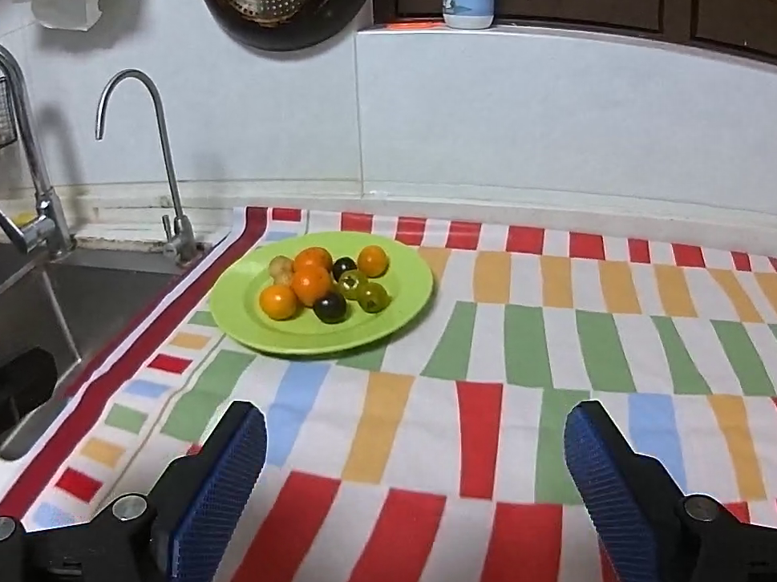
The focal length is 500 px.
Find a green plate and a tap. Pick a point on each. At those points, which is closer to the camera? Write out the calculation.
Green plate: pixel (410, 283), depth ≈ 48.0 cm
Tap: pixel (49, 229), depth ≈ 59.5 cm
Comparison: 48.0 < 59.5
Answer: green plate
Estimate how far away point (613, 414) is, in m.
0.338
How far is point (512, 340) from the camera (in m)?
0.423
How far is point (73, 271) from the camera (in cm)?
58.6
